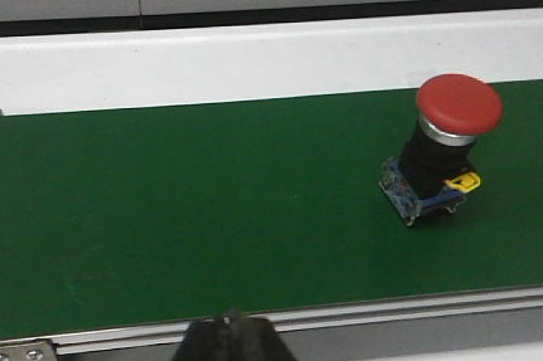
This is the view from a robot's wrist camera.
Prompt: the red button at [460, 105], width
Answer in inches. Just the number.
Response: 1.4

